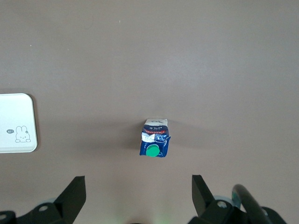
is the milk at 154,143 on the gripper's right side
(yes/no) -> Yes.
how far till the fingertips are even with the milk at 154,143
(Unit: cm) -> 28.2 centimetres.
